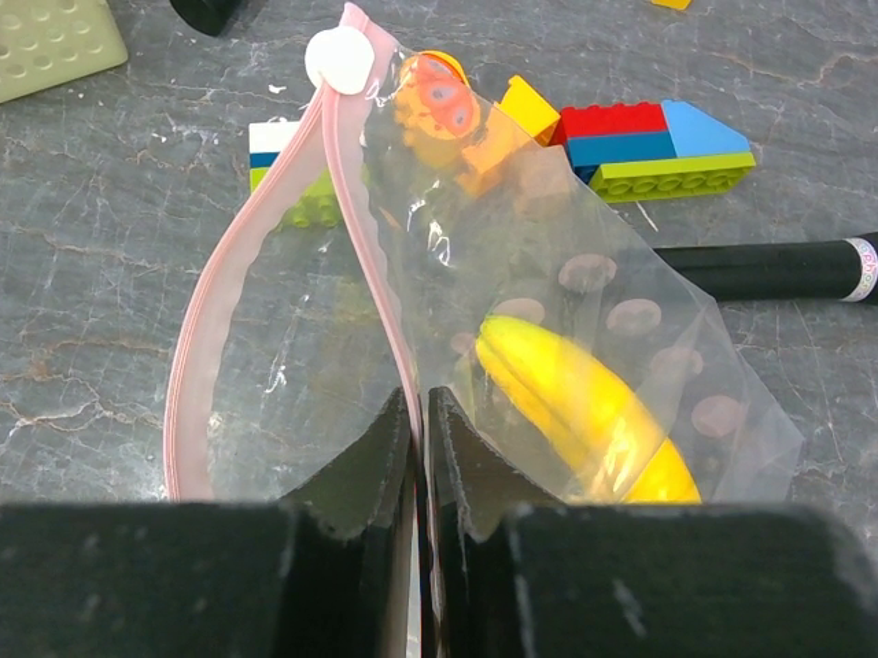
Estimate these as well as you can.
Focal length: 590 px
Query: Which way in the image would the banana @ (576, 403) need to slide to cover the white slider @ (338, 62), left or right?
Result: left
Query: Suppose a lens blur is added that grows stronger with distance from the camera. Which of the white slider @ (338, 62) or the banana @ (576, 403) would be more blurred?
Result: the banana
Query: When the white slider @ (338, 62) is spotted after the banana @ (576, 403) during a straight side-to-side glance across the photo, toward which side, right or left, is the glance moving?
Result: left
